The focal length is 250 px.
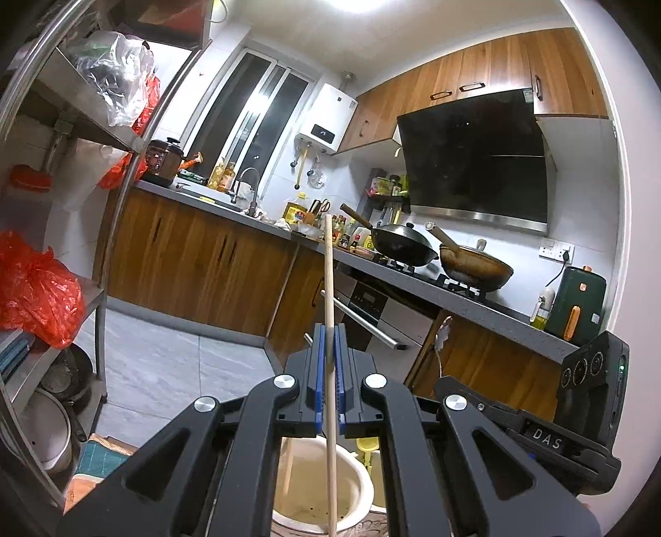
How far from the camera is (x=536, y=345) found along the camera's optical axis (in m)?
0.35

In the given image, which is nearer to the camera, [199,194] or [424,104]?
[424,104]

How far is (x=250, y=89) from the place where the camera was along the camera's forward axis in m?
1.71

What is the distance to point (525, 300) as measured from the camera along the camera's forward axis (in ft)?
2.73

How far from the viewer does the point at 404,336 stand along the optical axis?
2.266ft

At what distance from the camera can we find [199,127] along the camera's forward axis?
1.62 m

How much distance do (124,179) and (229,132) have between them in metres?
1.57

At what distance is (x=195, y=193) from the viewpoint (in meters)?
1.59

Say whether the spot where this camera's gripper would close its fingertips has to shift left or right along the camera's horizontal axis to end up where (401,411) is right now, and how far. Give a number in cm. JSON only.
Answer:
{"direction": "right", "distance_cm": 2.2}

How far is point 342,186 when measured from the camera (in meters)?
1.90

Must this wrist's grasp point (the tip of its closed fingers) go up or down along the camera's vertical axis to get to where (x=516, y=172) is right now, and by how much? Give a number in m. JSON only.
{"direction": "up", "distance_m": 0.458}

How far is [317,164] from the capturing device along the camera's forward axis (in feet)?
6.51

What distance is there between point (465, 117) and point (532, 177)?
42.4cm

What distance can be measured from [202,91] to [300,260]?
145.8 centimetres

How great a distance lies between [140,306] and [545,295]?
1.92 metres

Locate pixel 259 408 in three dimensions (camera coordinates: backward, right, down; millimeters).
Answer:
(-64, -20, 40)

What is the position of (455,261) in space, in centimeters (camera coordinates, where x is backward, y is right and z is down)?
(-81.1, 44.4, -3.3)

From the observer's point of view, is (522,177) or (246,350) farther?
(246,350)

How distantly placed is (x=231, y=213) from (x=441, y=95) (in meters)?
1.32

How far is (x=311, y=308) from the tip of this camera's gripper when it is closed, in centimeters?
106.8

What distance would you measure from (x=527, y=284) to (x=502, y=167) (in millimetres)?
523

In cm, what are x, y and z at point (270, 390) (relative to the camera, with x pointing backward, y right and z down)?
(-7.2, -1.8, 3.8)

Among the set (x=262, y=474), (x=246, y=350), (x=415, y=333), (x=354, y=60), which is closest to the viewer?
(x=262, y=474)

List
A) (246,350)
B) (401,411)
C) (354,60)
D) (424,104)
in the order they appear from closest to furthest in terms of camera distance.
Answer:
(401,411)
(424,104)
(246,350)
(354,60)

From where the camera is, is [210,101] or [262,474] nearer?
[262,474]

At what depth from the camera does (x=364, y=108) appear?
5.627 ft

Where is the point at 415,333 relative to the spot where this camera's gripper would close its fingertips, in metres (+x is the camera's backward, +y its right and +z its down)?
(-0.529, 0.242, 0.138)
